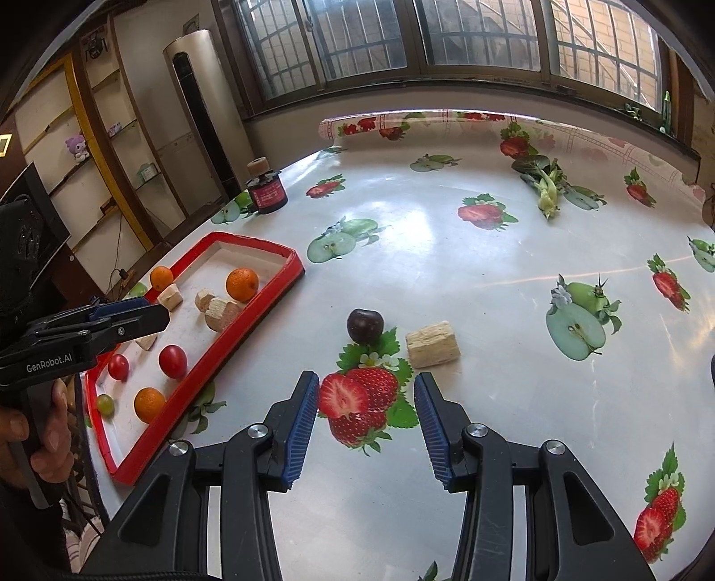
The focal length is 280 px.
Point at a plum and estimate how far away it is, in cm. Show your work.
Pixel: (364, 326)
Edge pixels: (346, 324), (383, 330)
Span in pixels = sqrt((383 - 346)**2 + (330 - 324)**2) = 37 px
True span ~ 2.8 cm
Distance = focal length * true span / span in pixels = 280 * 2.8 / 37 = 21.2 cm
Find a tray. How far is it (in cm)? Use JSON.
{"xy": [203, 368], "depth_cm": 20.2}
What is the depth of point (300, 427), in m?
0.086
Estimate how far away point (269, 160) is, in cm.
186.4
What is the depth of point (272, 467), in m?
0.066
